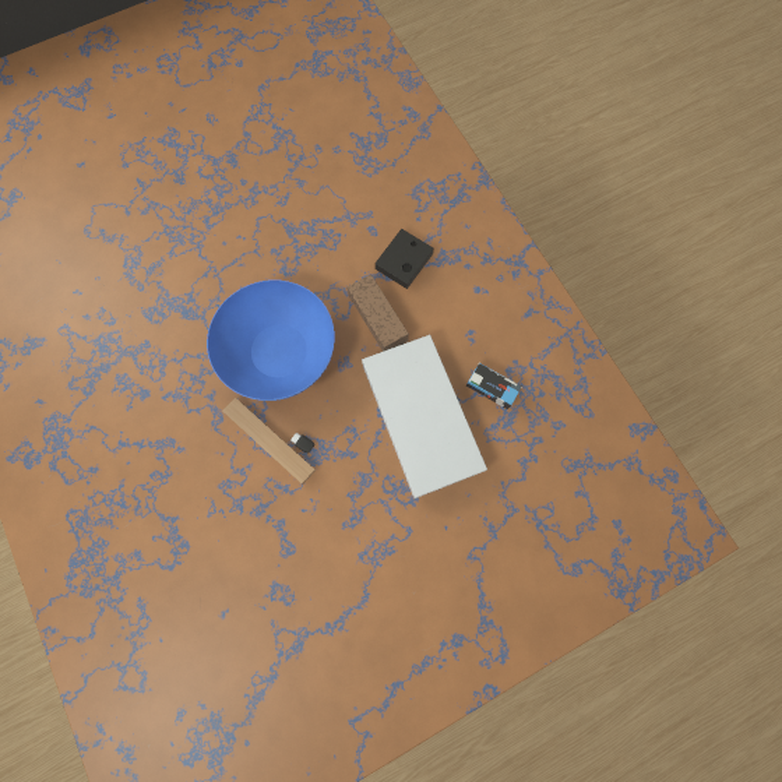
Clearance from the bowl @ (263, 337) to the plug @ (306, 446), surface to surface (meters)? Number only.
0.050
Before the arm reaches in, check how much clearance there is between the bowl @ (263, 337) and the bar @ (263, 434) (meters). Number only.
0.022
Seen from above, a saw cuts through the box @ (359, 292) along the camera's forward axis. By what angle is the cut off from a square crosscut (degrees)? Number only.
60
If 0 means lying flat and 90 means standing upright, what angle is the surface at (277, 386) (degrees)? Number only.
37
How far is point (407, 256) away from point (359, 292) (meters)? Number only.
0.089
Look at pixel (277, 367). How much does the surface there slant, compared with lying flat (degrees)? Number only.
0
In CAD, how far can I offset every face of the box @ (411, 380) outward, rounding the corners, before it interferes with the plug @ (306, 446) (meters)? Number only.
0.094
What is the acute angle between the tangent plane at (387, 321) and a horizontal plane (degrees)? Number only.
0
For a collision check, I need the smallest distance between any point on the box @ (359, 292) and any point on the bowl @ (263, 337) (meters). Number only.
0.044
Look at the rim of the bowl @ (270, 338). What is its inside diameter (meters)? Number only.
0.157
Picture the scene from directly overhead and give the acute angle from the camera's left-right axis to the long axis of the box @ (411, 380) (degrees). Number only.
69
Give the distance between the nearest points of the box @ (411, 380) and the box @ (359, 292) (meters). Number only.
0.006
